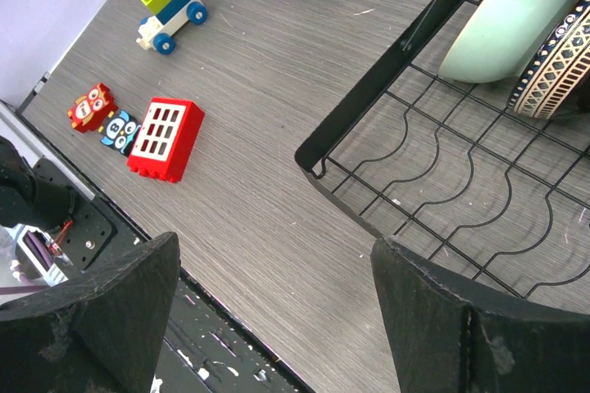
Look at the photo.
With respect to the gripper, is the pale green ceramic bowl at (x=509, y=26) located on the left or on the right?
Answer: Right, judging by the image.
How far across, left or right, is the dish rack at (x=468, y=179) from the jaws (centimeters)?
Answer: Probably 16.8 cm right.
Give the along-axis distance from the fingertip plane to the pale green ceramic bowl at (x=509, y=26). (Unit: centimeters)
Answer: Still 18.0 cm.
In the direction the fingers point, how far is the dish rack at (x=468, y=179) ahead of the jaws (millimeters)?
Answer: 131 mm forward.
